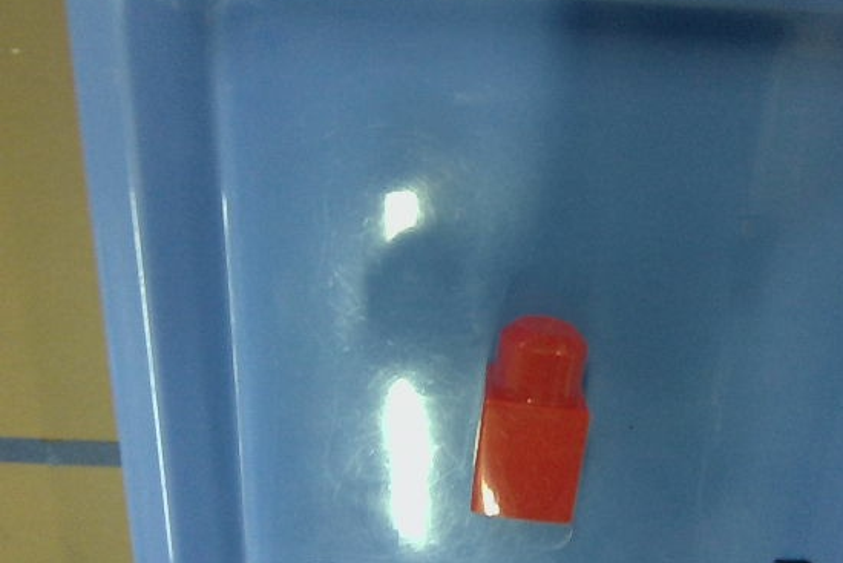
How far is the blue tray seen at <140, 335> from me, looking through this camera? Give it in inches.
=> 7.9 in
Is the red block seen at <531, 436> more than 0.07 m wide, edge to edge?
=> no
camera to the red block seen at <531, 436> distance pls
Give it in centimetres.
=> 20.5 cm
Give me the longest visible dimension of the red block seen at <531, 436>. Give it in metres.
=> 0.061 m
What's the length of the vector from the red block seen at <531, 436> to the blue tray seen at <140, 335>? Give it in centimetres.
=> 11.4 cm
